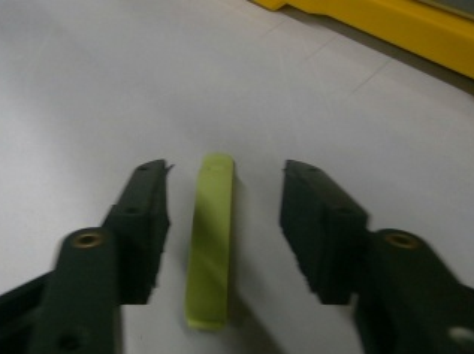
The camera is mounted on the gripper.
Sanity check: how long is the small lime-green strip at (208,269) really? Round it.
6 cm
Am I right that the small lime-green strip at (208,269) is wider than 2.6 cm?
no
